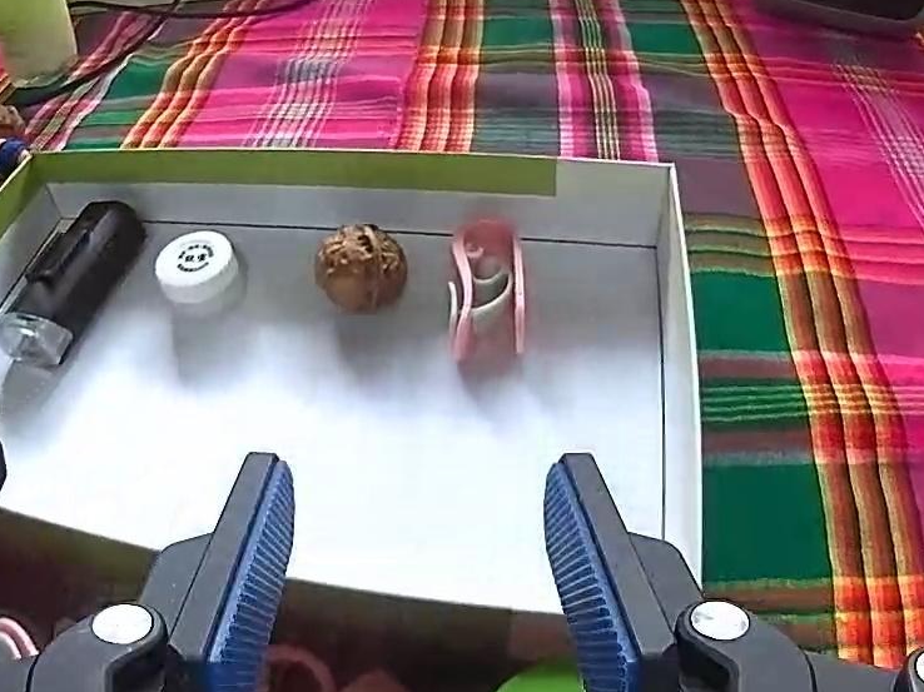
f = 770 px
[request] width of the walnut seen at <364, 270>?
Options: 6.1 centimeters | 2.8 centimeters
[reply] 2.8 centimeters
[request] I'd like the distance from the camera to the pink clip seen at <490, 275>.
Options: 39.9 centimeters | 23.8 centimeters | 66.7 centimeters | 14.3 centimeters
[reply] 23.8 centimeters
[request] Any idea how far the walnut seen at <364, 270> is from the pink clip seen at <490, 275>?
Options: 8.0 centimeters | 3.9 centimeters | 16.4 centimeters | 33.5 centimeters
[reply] 3.9 centimeters
